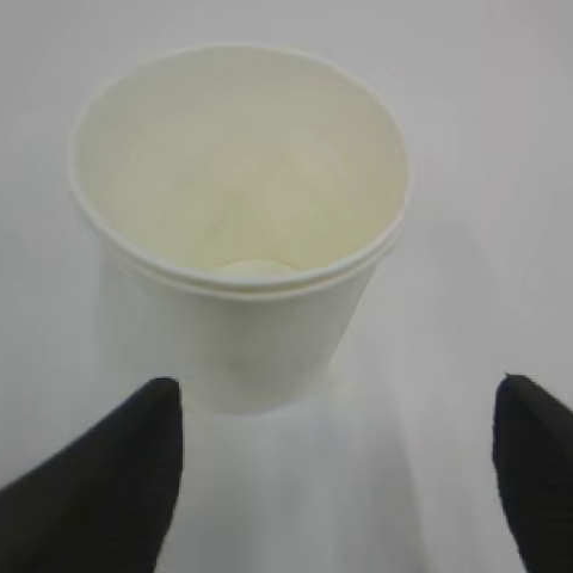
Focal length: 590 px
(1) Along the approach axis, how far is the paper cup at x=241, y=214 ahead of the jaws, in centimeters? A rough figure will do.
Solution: Looks like 8 cm.
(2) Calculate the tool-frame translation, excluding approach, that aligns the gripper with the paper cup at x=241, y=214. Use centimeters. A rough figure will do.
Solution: It's 3 cm to the left and 2 cm up in the gripper's frame.
